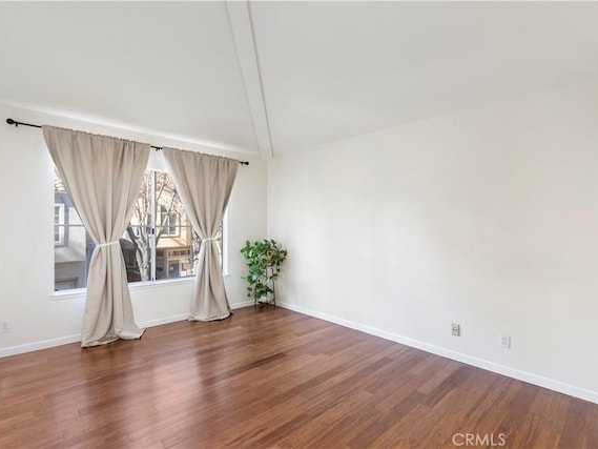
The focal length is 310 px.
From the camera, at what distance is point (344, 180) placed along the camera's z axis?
4.26m

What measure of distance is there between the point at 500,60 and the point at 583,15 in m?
0.51

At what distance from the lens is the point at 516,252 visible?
285 centimetres

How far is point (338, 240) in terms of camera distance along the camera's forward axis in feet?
14.2

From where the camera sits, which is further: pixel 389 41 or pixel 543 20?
pixel 389 41

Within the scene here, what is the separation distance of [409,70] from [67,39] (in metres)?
2.92

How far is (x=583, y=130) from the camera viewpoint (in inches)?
100

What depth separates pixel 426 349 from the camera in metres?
3.41

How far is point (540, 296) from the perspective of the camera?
2.73 metres

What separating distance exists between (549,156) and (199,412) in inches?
135

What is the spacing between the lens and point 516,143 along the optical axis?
2.84m

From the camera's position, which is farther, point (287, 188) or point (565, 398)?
point (287, 188)

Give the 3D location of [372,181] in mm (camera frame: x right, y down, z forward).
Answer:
(907, -535, 3933)

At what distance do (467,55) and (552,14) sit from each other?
539 mm

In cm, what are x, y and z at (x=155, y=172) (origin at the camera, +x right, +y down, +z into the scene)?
(-196, -70, 422)

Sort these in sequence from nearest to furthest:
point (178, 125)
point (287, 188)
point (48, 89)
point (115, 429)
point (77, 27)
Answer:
1. point (115, 429)
2. point (77, 27)
3. point (48, 89)
4. point (178, 125)
5. point (287, 188)

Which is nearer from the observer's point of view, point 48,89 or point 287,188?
point 48,89

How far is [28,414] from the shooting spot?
2.18m

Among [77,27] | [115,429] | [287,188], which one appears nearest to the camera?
[115,429]

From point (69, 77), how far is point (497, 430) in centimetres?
450

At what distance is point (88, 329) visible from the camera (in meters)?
3.42

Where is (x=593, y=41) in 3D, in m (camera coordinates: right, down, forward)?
(2.02, -1.26, 2.22)

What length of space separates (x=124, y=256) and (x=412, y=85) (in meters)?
3.85
